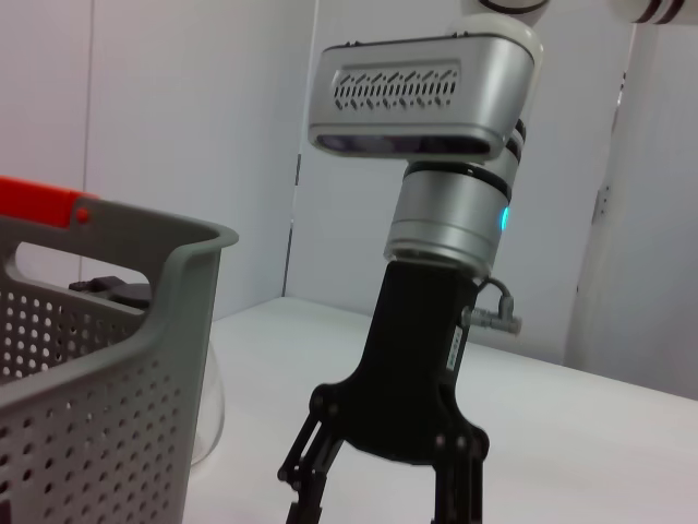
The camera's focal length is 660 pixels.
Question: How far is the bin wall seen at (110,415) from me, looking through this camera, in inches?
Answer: 10.8 inches

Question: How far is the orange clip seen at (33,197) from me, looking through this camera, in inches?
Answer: 16.3 inches

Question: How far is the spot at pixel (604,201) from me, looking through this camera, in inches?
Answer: 32.0 inches

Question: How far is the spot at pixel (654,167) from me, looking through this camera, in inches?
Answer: 31.1 inches

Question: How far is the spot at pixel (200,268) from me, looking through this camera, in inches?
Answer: 12.2 inches

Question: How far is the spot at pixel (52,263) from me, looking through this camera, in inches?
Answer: 22.5 inches

